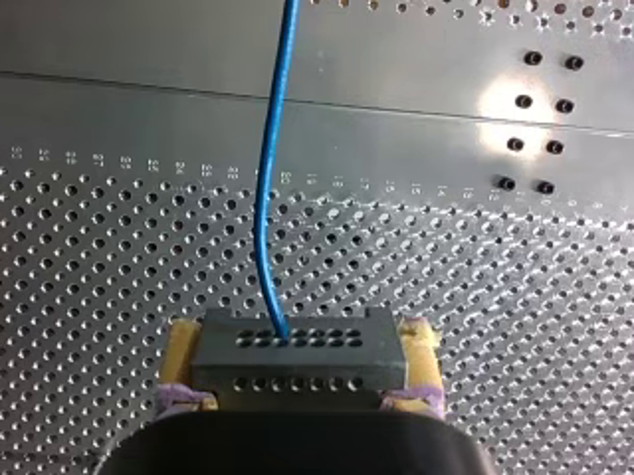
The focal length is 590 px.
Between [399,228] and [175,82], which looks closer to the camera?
[175,82]

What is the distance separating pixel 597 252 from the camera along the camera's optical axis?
48.0 cm

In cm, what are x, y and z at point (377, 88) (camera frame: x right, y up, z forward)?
(4.3, 10.8, 43.5)

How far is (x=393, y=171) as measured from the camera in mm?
453

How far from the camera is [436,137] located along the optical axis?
1.469 ft

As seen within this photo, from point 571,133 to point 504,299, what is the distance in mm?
137

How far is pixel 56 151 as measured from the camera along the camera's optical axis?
436mm

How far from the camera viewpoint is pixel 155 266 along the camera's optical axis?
0.46 meters

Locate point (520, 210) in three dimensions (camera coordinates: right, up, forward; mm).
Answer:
(156, 20, 467)

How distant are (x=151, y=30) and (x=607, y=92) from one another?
32.8cm

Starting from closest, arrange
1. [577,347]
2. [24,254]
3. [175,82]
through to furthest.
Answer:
[175,82]
[24,254]
[577,347]

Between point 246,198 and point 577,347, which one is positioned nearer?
point 246,198

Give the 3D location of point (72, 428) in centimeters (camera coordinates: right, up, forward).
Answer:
(-21.0, -16.4, 50.1)

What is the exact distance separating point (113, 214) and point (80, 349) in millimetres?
120

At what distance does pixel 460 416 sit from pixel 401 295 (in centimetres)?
12.6

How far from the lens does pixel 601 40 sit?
0.43 meters

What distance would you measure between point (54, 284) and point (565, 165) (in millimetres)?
404

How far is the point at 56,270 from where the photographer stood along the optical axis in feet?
1.51

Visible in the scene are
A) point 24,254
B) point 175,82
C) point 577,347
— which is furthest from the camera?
point 577,347

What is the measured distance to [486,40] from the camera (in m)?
0.43

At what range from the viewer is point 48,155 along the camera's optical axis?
437mm

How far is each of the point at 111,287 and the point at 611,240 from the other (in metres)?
0.40
